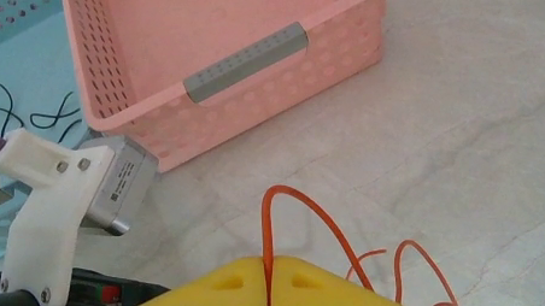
How much farther forward along the gripper's pointing direction is the pink basket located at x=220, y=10 than the fingertips? (Unit: m) Answer in a sentence.
Along where the gripper points, the separation between its tips and the pink basket is 0.368 m.
left shift needed to align gripper with the pink basket? Write 1 for yes and 0 for no.
1
